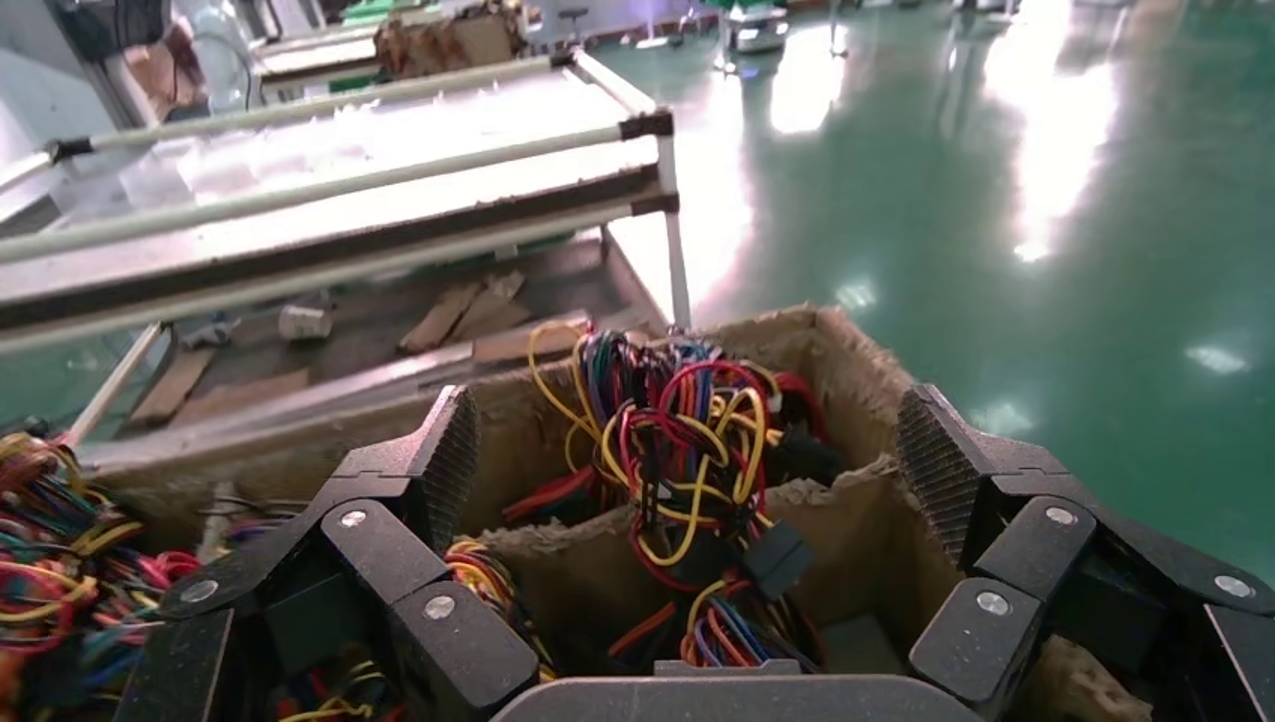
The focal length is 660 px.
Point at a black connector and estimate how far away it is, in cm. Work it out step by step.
Position in the image: (776, 557)
Edge pixels: (758, 538), (795, 581)
Span in pixels = sqrt((795 - 758)^2 + (581 - 538)^2) = 57 px
Real span ≈ 1.8 cm
Depth = focal length * real span / span in pixels = 660 * 1.8 / 57 = 20.8 cm
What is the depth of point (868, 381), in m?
0.282
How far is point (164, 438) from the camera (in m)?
1.164
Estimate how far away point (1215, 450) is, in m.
1.307
